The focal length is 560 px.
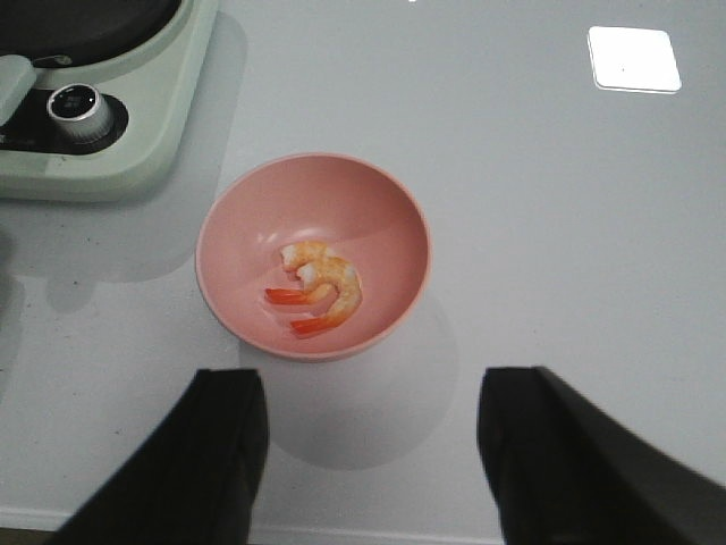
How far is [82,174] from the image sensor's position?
13.48 inches

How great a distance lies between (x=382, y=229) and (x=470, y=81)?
0.598 feet

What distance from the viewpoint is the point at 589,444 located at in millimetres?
84

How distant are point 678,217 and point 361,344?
26.7 centimetres

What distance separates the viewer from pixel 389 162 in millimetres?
425

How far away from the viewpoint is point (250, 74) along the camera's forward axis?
1.521 ft

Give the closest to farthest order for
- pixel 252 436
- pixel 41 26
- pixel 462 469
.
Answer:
pixel 252 436 → pixel 462 469 → pixel 41 26

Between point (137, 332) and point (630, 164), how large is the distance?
1.227ft

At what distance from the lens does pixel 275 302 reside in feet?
1.175

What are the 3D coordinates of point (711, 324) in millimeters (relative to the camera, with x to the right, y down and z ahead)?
(230, 42, 369)

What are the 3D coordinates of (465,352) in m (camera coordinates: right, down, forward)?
(0.067, 0.059, 0.355)

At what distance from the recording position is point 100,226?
0.393 m

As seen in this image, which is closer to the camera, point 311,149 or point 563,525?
point 563,525

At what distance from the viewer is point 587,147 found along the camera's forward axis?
43.6 cm

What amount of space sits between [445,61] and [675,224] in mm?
222

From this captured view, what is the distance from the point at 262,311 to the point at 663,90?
0.374 m

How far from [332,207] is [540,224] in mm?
151

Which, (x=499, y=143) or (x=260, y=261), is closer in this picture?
(x=260, y=261)

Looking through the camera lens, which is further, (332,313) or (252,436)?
(332,313)

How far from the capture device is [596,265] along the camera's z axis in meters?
0.387

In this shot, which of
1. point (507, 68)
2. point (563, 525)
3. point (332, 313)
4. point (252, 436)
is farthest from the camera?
point (507, 68)

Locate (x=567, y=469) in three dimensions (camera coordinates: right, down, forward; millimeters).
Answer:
(32, 32, 86)

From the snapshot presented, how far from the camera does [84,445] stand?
324 mm
